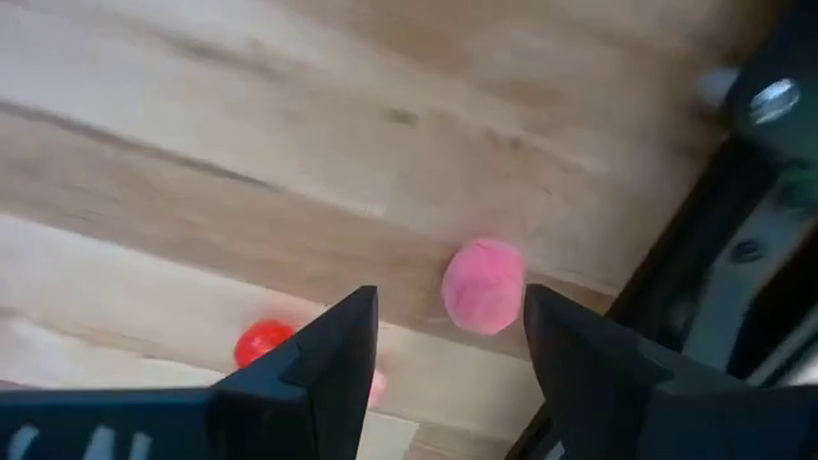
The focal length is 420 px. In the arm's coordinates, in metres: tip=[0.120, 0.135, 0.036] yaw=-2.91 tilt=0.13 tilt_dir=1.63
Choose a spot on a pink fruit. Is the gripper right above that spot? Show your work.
Pink fruit: pixel (483, 284)
Going straight down, the gripper lands at: (448, 216)
Offset right in the picture ≈ 0.013 m
Offset up in the picture ≈ -0.023 m
Picture right, in the arm's axes = (cos(yaw), sin(yaw)) = (cos(-2.91), sin(-2.91)) = (-0.973, -0.230)
Picture up, in the arm's axes = (-sin(yaw), cos(yaw)) = (0.230, -0.973)
Move = offset right × picture right + offset up × picture up = 0.013 × (-0.973, -0.230) + (-0.023) × (0.230, -0.973) = (-0.018, 0.019) m
New position = tip + move = (0.120, 0.135) + (-0.018, 0.019) = (0.102, 0.154) m
Distance to move = √((-0.018)² + 0.019²) = 0.026 m
Lined up (within 0.02 m)? 0.026 ≥ 0.02, so no
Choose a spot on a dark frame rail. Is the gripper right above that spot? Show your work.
Dark frame rail: pixel (716, 275)
Going straight down, the gripper lands at: (448, 216)
Offset right in the picture ≈ 0.088 m
Offset up in the picture ≈ -0.009 m
Picture right, in the arm's axes = (cos(yaw), sin(yaw)) = (cos(-2.91), sin(-2.91)) = (-0.973, -0.230)
Picture up, in the arm's axes = (-sin(yaw), cos(yaw)) = (0.230, -0.973)
Move = offset right × picture right + offset up × picture up = 0.088 × (-0.973, -0.230) + (-0.009) × (0.230, -0.973) = (-0.088, -0.011) m
New position = tip + move = (0.120, 0.135) + (-0.088, -0.011) = (0.032, 0.124) m
Distance to move = √((-0.088)² + (-0.011)²) = 0.089 m
Lined up (within 0.02 m)? 0.089 ≥ 0.02, so no
